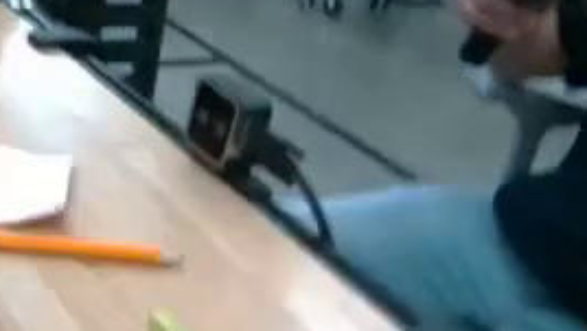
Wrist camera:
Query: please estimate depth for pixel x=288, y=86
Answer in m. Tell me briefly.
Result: About 3.04 m from the camera.
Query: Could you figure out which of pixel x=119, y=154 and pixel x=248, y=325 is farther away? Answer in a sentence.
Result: Pixel x=119, y=154 sits farther back.
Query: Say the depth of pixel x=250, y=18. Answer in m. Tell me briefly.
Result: Depth: 3.82 m.
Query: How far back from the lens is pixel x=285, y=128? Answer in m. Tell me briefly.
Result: About 2.64 m.
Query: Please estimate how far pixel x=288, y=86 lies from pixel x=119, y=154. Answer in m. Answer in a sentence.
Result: It comes to 2.63 m.
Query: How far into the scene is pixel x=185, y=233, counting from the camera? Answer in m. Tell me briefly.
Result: About 0.37 m.
